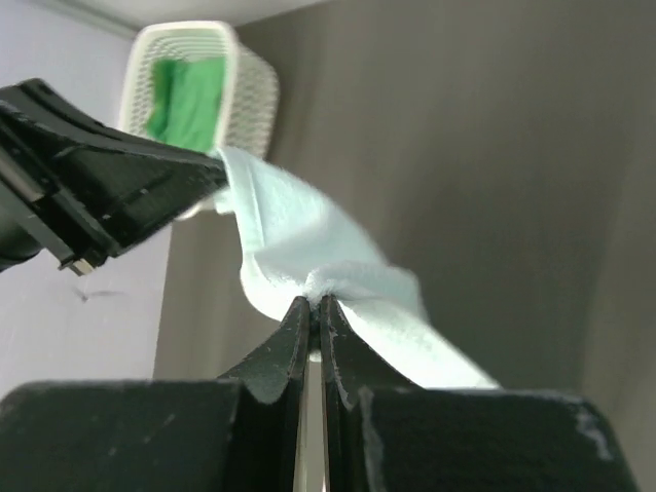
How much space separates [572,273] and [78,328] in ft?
2.567

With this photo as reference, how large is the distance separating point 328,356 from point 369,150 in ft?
1.124

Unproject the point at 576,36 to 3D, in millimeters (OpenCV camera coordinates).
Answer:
(174, -147, 280)

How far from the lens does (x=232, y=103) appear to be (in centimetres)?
44.5

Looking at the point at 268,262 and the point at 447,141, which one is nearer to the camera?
the point at 268,262

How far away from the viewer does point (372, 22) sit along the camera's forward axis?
410 mm

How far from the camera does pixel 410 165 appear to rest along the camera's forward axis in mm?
373

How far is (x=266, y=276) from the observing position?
174mm

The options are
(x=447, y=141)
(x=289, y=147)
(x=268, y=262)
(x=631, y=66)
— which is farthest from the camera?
(x=289, y=147)

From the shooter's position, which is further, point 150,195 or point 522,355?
point 522,355

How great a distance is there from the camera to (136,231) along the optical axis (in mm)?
242

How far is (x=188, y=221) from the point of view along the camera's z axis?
0.679 meters

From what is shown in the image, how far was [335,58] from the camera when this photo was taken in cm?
44.7

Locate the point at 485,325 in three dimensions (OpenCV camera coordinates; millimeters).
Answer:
(125, 62, 316)

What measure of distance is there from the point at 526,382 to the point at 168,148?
0.966 feet

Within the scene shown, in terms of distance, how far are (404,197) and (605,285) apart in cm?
17.4

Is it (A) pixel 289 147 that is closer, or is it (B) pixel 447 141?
(B) pixel 447 141

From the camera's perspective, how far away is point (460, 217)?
336 mm

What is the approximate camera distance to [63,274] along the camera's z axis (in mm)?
690

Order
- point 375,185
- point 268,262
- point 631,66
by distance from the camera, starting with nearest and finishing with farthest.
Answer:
point 268,262, point 631,66, point 375,185

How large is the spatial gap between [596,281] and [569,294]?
0.062 ft

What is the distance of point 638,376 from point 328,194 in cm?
30.9

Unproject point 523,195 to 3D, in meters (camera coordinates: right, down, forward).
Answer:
(0.147, -0.038, 0.301)
